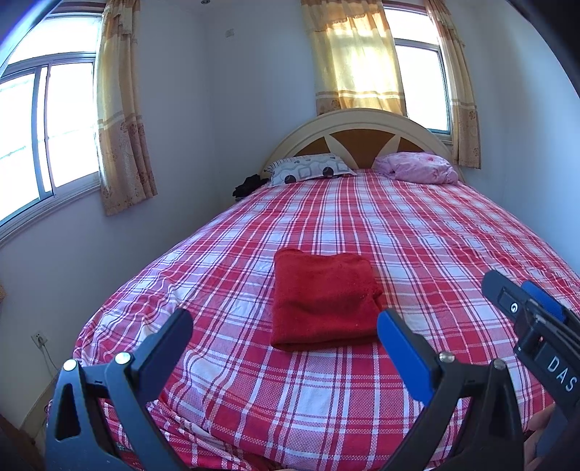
1. From the camera, how far is point 304,371? Measure in meters. Answer in JSON.
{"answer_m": 0.281}
2. is point 319,337 nearer to camera compared to point 339,177
Answer in JSON.
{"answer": true}
3. How long would a straight line from point 288,191 to point 339,177 be? Measure in meters. Answer in JSON.
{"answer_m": 0.464}
4. What is the depth separation between point 328,298 and point 118,232, the farther of the two? Measure in meters. Answer in JSON.
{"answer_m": 0.751}
